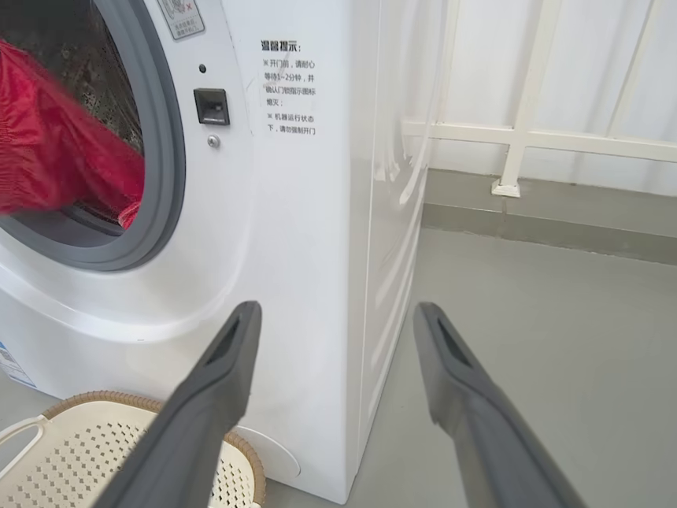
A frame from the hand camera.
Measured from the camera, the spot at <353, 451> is 39.0 cm away.
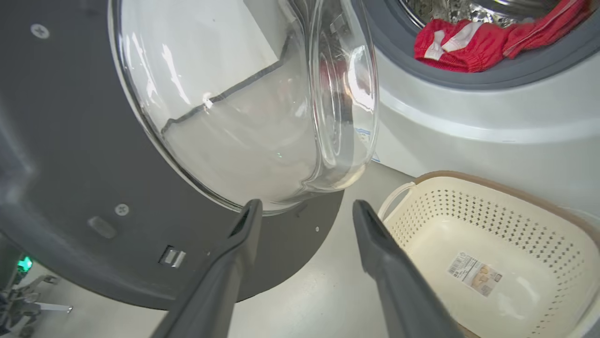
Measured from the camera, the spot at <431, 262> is 46.6 cm away.
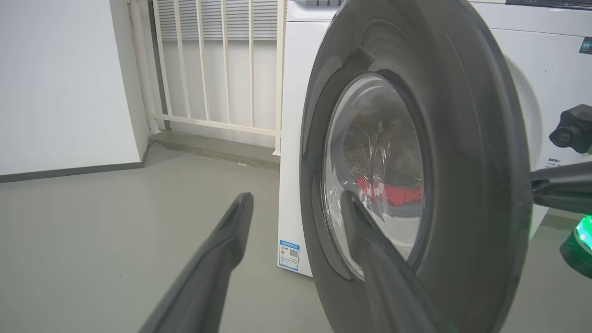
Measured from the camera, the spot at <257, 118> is 133.2 cm away.
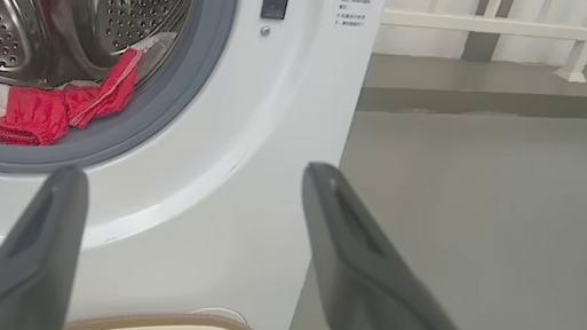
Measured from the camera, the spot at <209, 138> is 49.8 cm away.
